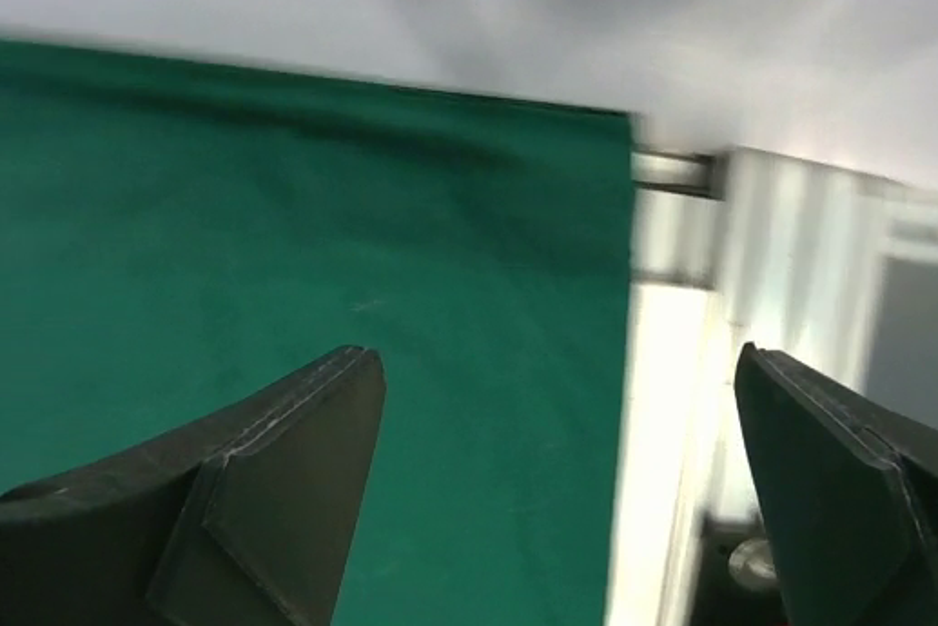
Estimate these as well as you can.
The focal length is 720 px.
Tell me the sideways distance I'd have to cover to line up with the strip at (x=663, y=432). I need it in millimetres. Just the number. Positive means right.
+57

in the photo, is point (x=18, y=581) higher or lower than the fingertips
lower

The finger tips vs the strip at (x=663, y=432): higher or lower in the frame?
higher

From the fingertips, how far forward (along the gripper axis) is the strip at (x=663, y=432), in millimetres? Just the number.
92

